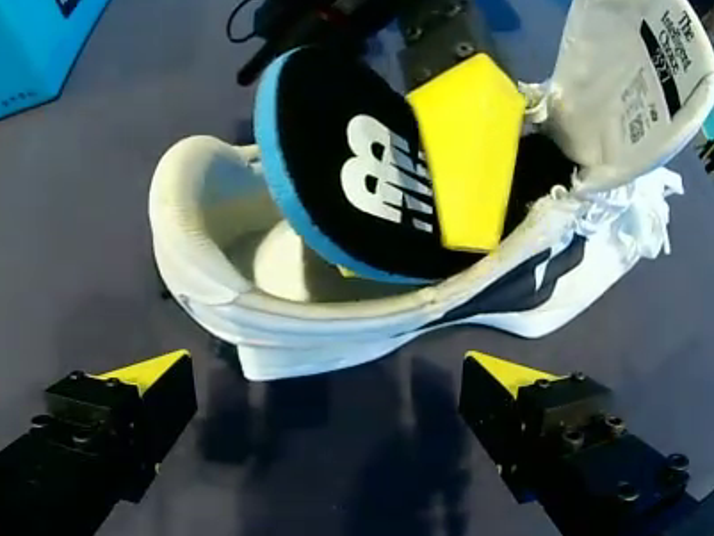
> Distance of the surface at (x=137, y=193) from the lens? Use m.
0.217 metres.
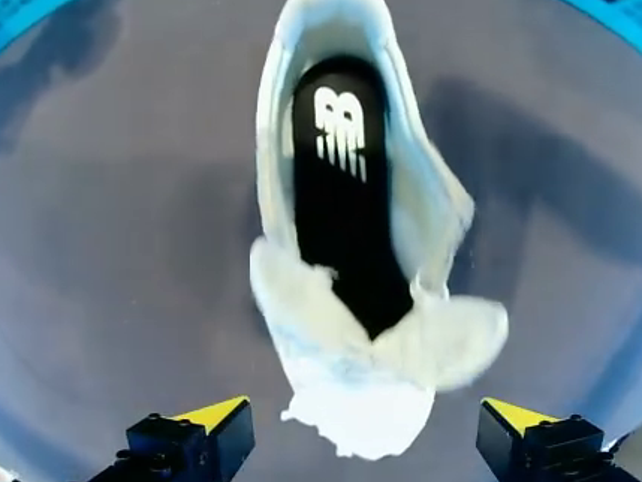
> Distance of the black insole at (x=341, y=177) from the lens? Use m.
0.183 metres.
